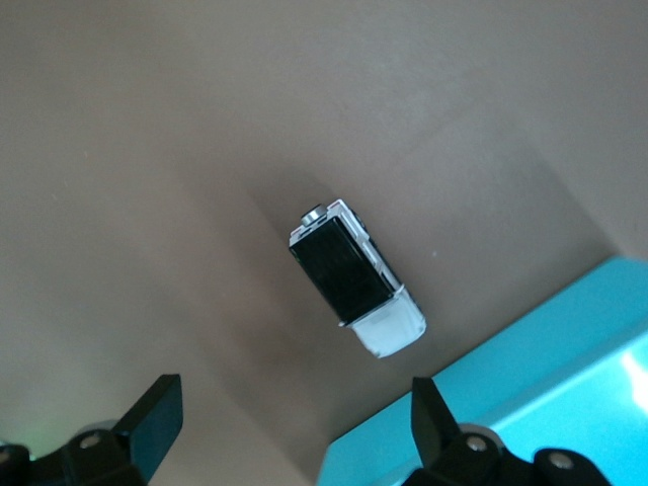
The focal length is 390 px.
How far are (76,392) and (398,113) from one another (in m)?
0.40

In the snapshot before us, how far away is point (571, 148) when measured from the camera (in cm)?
28.5

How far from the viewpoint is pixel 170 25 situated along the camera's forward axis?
0.30 metres

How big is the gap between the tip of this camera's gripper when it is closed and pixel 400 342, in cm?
15.7

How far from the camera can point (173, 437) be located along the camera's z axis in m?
0.14

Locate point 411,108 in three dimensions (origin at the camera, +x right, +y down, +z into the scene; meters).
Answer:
(0.064, -0.101, 0.292)

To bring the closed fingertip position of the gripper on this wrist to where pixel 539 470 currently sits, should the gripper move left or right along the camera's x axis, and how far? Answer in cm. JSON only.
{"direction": "right", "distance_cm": 6.3}

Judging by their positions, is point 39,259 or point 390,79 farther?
point 39,259

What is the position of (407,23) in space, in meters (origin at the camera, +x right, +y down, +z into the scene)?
(0.058, -0.159, 0.280)

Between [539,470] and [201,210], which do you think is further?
[201,210]

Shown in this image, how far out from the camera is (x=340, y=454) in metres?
0.33

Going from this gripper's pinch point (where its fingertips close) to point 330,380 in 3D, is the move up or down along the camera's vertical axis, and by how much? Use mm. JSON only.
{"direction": "down", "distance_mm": 61}

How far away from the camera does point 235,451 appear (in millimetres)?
375

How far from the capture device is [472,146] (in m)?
0.29

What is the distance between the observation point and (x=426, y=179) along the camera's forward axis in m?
0.30

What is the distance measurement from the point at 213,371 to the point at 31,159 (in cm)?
24.3

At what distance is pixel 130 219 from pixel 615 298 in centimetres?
37.2

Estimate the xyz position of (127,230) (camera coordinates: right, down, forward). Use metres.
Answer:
(-0.173, -0.012, 0.339)

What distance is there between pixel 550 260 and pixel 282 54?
26.0 cm

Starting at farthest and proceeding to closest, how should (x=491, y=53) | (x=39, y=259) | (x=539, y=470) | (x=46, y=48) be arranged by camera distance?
(x=39, y=259) → (x=46, y=48) → (x=491, y=53) → (x=539, y=470)

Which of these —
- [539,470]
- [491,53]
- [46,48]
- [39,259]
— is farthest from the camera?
[39,259]

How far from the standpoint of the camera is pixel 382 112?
295 millimetres

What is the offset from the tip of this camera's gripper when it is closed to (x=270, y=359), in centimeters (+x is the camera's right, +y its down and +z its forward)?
(-3.9, 4.3, 18.6)

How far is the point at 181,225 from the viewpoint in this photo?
1.090ft

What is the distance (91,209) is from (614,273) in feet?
1.37

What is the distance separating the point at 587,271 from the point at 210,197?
0.31 meters
